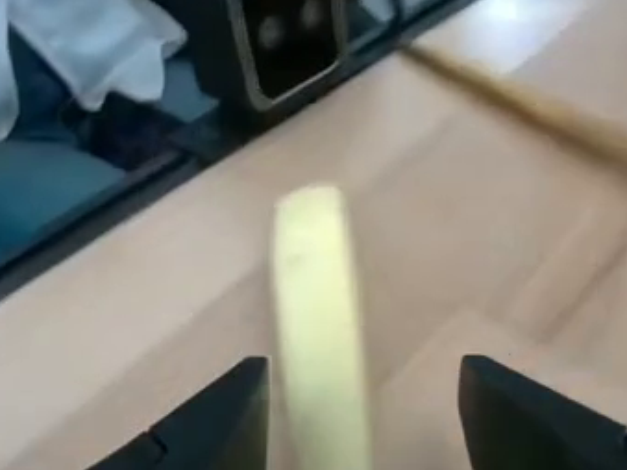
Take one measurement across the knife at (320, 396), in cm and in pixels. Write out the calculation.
True size ≈ 1.7 cm
Edge pixels: (282, 400), (367, 393)
Size in the image = √((367 − 282)² + (400 − 393)²) = 85 px
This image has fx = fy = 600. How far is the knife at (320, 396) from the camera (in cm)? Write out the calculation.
Distance = focal length × true size / size in the image = 600 × 1.7 / 85 = 12.0 cm
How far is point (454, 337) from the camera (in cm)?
13.5
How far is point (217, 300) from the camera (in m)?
0.15
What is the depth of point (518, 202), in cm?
16.5
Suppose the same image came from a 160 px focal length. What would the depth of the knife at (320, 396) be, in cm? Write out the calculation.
Distance = focal length × true size / size in the image = 160 × 1.7 / 85 = 3.2 cm
